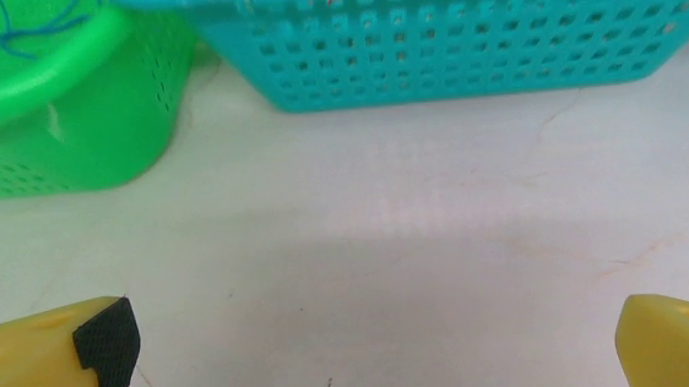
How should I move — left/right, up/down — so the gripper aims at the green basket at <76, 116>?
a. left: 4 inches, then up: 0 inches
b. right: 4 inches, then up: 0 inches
a.
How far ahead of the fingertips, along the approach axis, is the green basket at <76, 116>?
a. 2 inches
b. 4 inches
b.
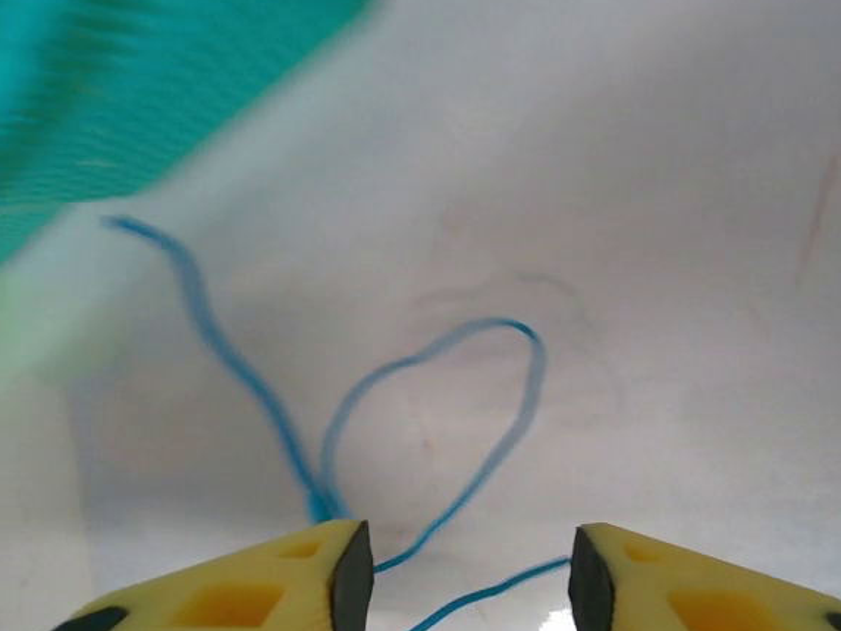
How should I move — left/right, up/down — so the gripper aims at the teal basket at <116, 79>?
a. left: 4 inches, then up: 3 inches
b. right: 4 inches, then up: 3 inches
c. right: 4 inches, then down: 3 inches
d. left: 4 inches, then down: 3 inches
a.
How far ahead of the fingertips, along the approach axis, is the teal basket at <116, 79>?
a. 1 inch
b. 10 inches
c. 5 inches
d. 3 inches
c.
